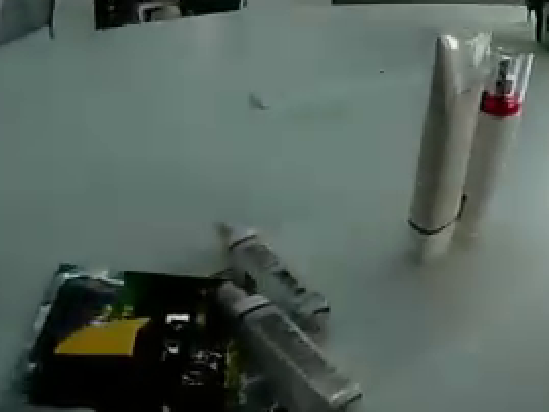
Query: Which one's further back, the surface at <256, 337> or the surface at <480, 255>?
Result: surface at <480, 255>
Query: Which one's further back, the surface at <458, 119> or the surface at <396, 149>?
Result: surface at <396, 149>
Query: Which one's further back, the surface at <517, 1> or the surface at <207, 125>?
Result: surface at <517, 1>
